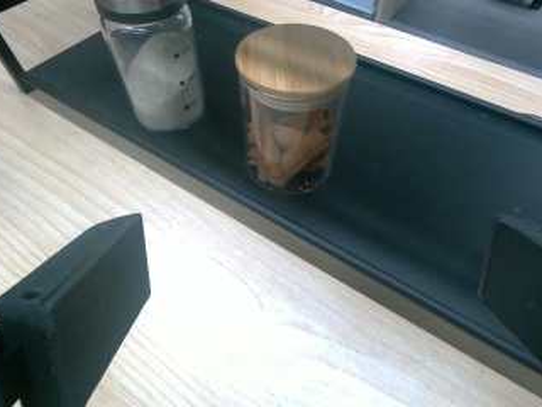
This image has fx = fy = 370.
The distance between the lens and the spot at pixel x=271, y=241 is 23.8 centimetres.
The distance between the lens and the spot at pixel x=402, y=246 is 22.3 centimetres.
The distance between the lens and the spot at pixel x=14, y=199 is 25.4 centimetres.
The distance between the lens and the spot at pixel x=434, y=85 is 30.4 centimetres.
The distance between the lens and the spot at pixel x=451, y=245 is 22.4 centimetres.
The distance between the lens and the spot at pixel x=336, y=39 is 20.4 centimetres.
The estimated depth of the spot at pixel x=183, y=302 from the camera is 21.4 centimetres.
